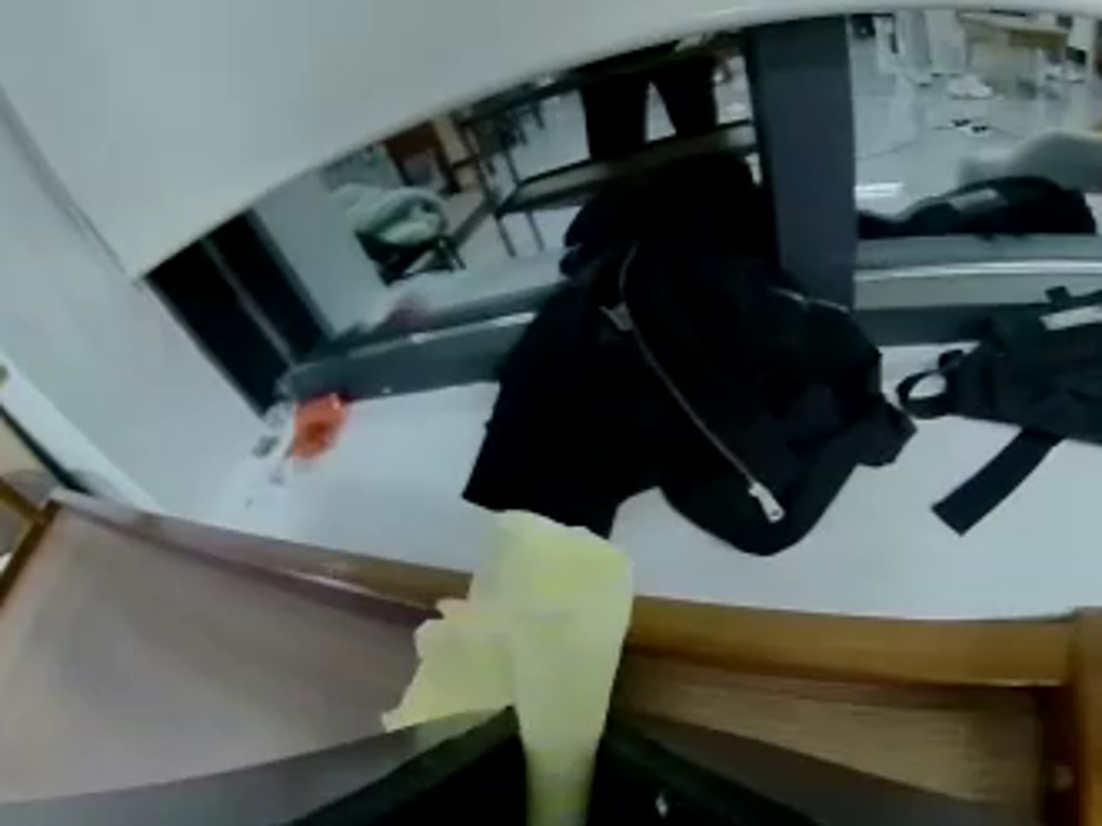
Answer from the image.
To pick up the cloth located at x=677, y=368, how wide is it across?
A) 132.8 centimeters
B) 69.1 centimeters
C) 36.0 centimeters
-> C
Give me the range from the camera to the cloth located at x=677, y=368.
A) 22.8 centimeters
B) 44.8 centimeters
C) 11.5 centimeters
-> B
